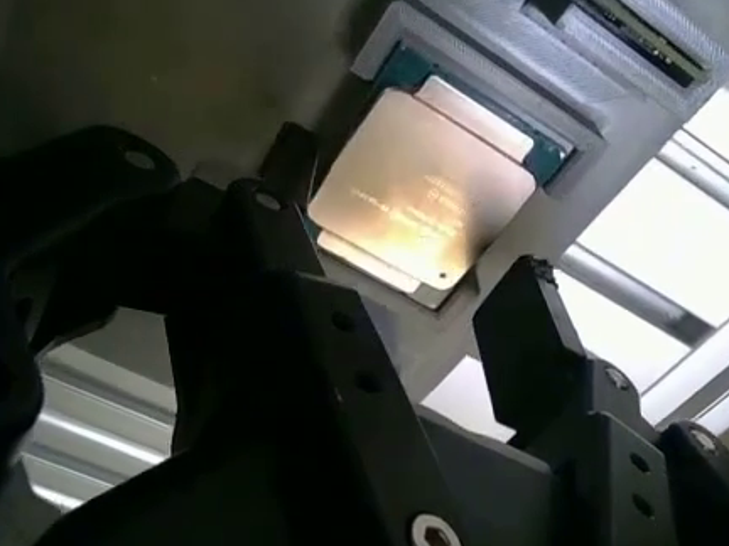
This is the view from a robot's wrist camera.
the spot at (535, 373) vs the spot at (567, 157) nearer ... spot at (535, 373)
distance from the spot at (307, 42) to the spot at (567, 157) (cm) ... 6.3
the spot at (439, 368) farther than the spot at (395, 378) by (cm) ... 11.4
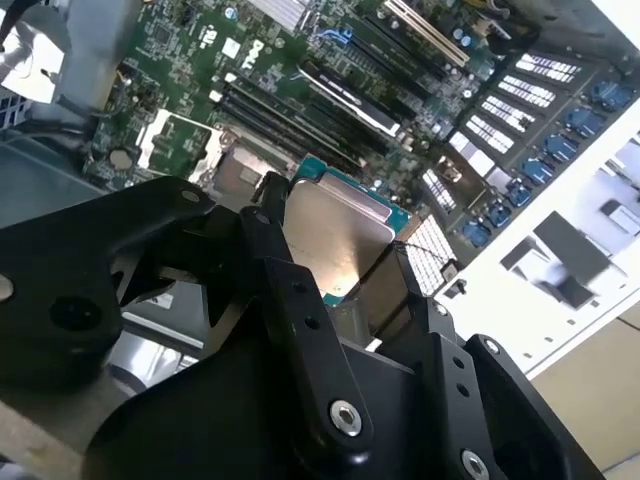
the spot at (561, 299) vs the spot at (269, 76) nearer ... spot at (269, 76)
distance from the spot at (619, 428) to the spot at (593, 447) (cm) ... 22.7
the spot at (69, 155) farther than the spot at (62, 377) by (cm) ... 34.3
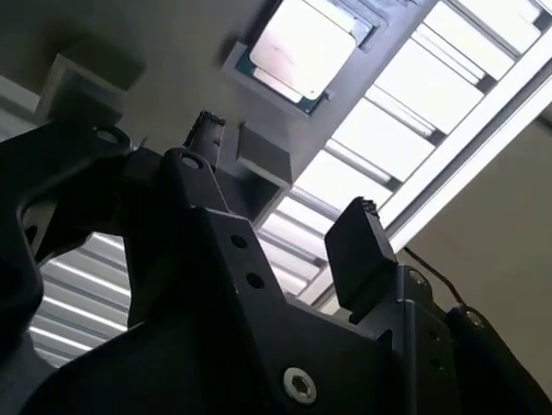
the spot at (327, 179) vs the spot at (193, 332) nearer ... spot at (193, 332)
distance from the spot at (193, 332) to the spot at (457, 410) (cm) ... 4.8
